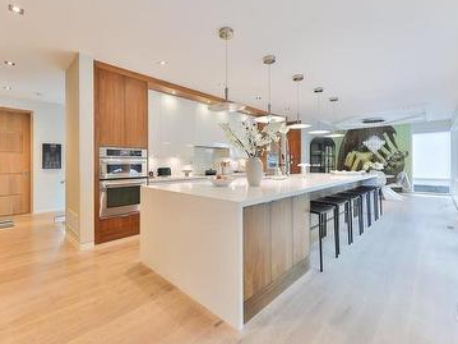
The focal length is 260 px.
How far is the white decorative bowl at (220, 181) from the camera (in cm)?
251.1
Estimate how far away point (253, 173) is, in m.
2.561
